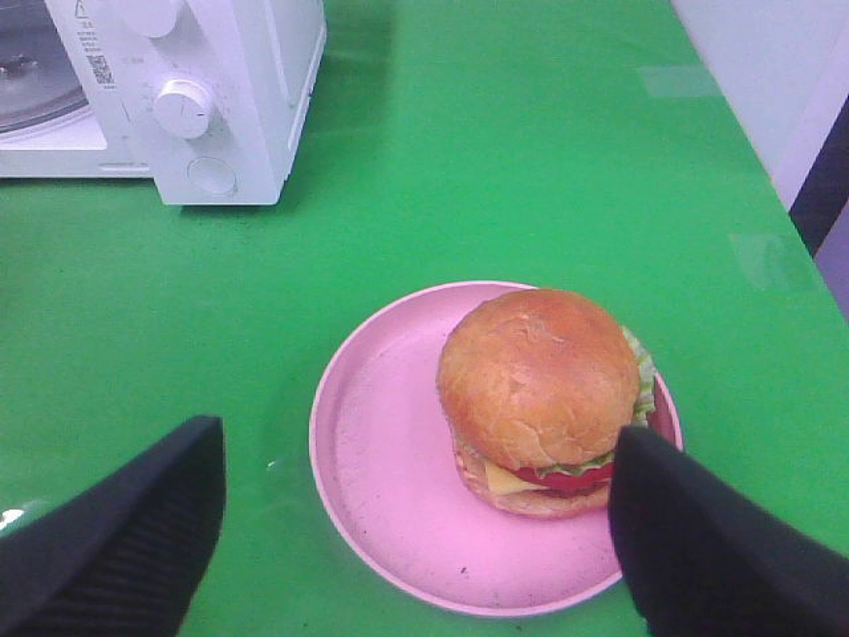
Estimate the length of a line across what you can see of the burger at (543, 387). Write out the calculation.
Physical span ≈ 11.8 cm
Edge pixels: (486, 500), (588, 299)
Apparent span = √((588 − 486)² + (500 − 299)²) = 225 px
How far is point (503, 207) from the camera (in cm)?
54.3
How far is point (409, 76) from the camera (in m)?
0.687
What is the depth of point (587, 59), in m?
0.696
